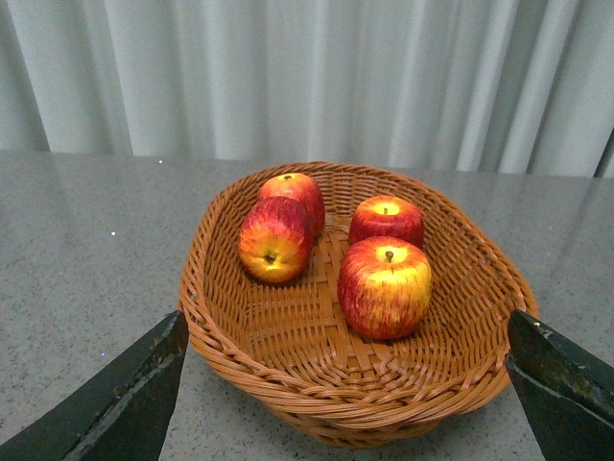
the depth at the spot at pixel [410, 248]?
28.0 cm
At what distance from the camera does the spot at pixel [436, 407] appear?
17.3 cm
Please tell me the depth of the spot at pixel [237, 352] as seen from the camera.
19.8 cm
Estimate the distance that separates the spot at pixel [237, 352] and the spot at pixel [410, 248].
14.8 cm
